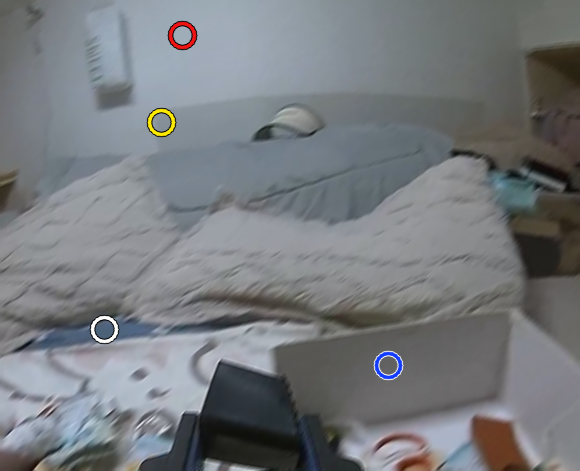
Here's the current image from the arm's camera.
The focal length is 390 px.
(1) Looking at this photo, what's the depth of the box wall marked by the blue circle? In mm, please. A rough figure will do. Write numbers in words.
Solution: Three hundred sixty-two millimetres
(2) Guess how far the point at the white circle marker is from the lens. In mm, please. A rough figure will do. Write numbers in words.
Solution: Six hundred three millimetres
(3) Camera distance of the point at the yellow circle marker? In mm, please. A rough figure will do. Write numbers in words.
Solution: One thousand two hundred twenty-one millimetres
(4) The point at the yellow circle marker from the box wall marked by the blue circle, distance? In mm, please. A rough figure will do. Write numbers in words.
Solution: One thousand one hundred twenty millimetres
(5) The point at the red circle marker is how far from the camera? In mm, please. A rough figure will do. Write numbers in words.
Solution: One thousand one hundred fifty millimetres
